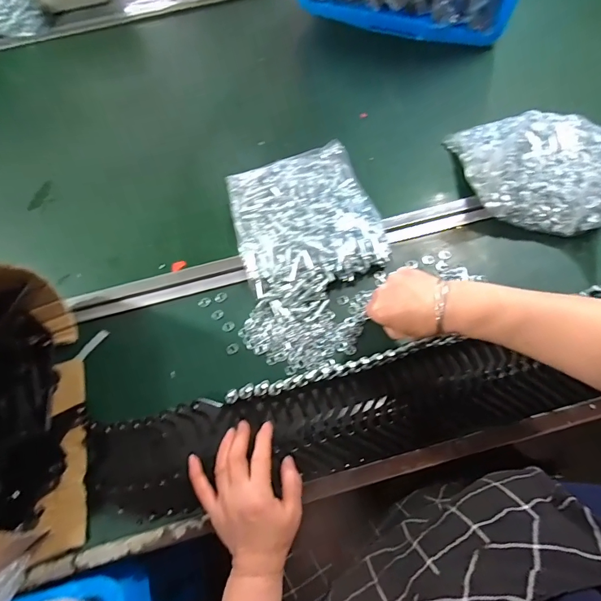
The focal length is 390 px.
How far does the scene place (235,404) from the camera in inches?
18.07

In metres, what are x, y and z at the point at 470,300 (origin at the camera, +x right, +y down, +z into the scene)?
(0.168, 0.000, 0.386)

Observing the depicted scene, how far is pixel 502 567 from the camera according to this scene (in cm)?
22.0

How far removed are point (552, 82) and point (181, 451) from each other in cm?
120.8

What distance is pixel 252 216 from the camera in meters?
0.559

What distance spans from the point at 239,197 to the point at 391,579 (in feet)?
1.596

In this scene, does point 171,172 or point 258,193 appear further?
point 171,172

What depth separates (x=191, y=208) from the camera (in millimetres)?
877

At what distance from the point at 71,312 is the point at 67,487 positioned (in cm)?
22.5

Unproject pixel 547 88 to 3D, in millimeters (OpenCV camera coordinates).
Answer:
(642, -551, 1012)

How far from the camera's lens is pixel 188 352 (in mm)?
506

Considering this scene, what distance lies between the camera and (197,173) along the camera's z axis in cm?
87.5

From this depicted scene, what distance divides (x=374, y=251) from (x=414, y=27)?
48.9cm

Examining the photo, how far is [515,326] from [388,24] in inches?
26.10

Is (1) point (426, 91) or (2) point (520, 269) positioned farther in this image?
(1) point (426, 91)

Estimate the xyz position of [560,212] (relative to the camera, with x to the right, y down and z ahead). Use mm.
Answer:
(353, -120, 529)

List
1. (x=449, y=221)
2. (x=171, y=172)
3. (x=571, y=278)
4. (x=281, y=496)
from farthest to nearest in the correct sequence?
(x=171, y=172) → (x=449, y=221) → (x=571, y=278) → (x=281, y=496)

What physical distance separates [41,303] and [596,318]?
0.611 metres

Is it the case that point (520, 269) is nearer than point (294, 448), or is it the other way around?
point (294, 448)

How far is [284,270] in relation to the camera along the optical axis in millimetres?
512

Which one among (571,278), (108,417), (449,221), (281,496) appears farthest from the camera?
(449,221)

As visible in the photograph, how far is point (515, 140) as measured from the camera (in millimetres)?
525

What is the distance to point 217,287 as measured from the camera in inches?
21.32
